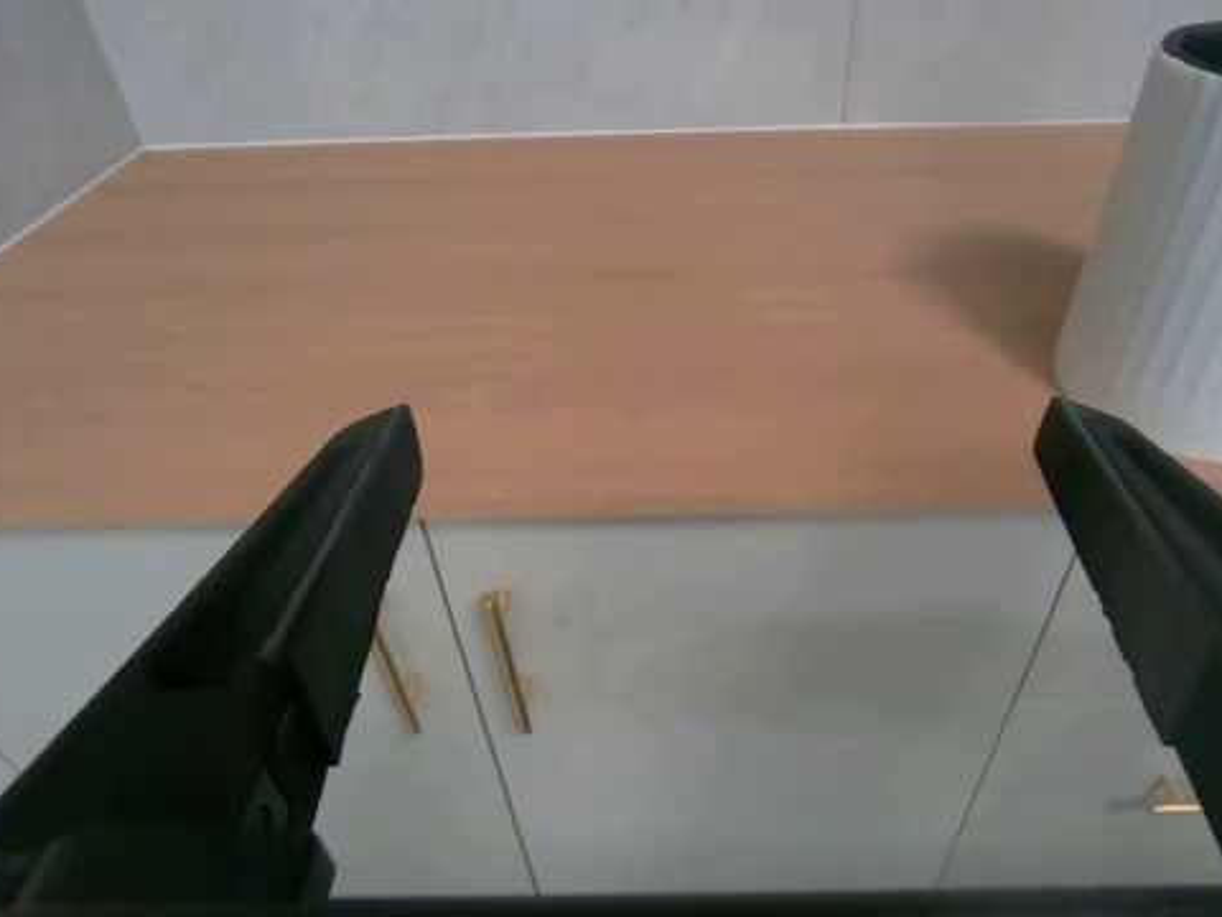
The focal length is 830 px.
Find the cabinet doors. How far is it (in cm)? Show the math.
Position in the image: (726, 714)
Opposite edges: (475, 707), (1010, 703)
Size in the image = √((1010 - 475)² + (707 - 703)²) = 535 px
True size ≈ 41.2 cm
Depth = focal length × true size / size in the image = 830 × 41.2 / 535 = 63.9 cm
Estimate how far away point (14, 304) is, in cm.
66.5
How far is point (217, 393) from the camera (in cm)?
55.4
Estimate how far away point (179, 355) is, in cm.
59.3
